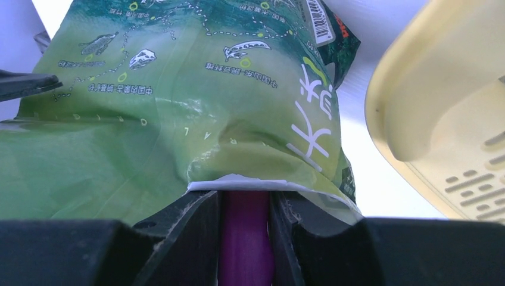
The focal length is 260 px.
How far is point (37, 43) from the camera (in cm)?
54.6
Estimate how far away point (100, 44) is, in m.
0.157
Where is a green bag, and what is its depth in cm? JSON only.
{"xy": [192, 107], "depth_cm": 11.8}
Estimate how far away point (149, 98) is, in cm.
12.9
